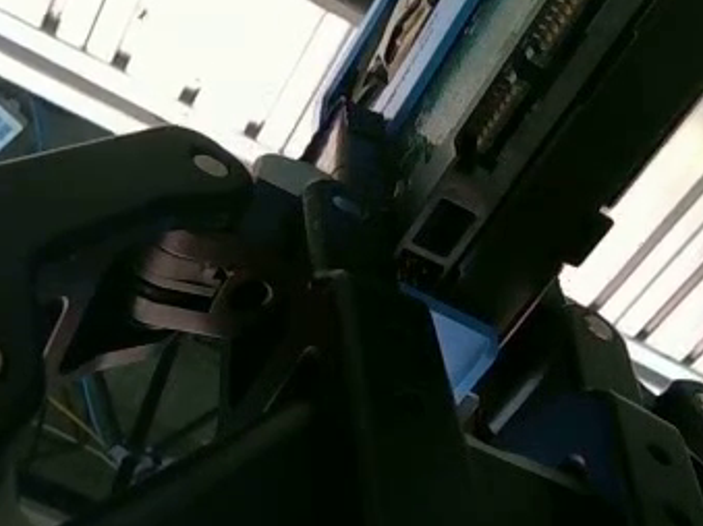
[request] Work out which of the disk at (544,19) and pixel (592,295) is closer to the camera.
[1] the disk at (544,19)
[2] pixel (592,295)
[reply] [1]
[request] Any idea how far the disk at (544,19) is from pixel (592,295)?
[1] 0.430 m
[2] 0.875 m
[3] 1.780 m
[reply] [1]
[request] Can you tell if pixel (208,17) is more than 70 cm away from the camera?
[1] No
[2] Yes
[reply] [1]
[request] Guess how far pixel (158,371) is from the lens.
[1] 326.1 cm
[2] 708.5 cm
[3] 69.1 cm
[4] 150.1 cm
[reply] [4]
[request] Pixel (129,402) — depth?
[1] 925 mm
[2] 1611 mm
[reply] [2]
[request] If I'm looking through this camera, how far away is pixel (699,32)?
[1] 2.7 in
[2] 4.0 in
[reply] [2]
